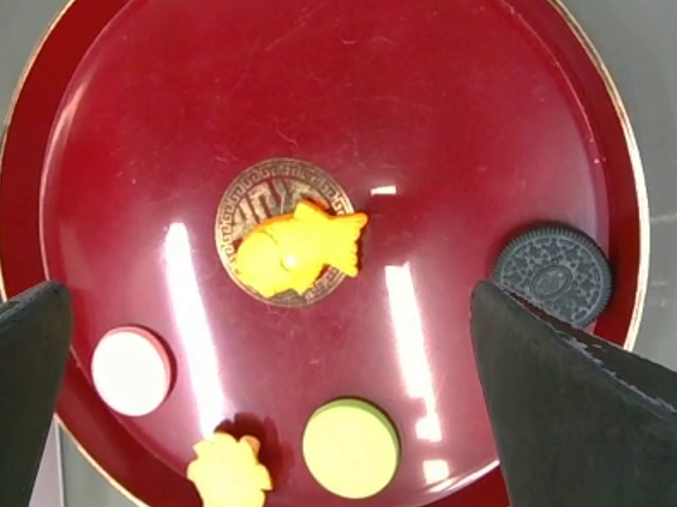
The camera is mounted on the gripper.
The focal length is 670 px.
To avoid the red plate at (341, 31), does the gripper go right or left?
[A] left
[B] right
A
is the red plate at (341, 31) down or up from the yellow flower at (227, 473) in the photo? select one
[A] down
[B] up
B
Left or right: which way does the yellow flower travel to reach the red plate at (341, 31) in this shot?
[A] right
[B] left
A
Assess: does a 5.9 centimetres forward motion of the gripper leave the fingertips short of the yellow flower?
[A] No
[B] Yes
A
